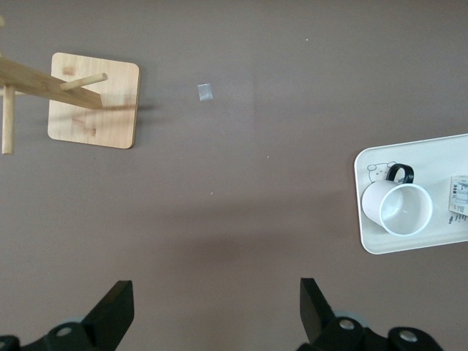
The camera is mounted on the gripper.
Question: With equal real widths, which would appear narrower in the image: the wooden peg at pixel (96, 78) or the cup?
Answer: the cup

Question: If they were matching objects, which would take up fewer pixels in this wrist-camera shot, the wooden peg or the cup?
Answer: the cup

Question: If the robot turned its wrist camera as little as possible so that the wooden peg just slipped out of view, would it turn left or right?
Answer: right

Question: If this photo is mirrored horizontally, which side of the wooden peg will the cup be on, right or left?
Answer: left

